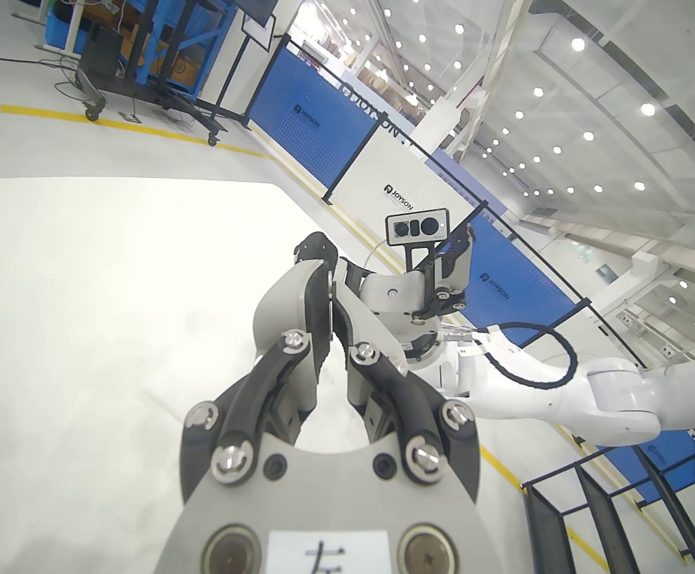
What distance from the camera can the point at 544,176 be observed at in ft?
18.349

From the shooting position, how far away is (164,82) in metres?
1.937

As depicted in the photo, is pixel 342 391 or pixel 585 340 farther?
pixel 585 340

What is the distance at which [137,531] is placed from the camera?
6.15 inches

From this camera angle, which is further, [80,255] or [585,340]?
[585,340]

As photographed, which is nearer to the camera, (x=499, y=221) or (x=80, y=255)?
(x=80, y=255)

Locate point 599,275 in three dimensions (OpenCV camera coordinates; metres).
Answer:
(5.340, -0.223, 5.003)

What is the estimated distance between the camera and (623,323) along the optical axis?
354.7 cm

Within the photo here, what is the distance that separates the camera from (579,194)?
5.273 m

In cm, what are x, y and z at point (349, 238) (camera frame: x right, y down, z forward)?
(12.5, -53.3, 289.2)

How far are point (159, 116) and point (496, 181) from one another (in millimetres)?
6695

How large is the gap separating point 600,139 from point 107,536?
6.360 m

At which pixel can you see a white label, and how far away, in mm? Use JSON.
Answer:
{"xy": [328, 552], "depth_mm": 49}

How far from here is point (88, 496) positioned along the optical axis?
0.498ft

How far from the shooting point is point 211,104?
2647mm

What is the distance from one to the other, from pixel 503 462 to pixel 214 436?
2466 millimetres

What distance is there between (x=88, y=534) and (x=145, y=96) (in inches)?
102.95

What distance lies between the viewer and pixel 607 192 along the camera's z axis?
4.658 metres
